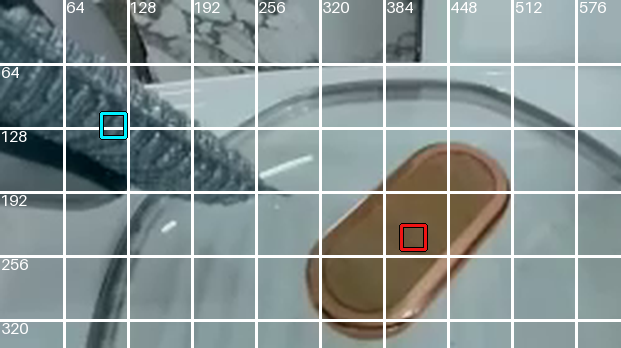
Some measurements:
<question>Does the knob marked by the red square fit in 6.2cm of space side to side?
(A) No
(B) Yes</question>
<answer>(B) Yes</answer>
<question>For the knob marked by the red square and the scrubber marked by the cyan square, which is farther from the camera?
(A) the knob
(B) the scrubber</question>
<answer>(A) the knob</answer>
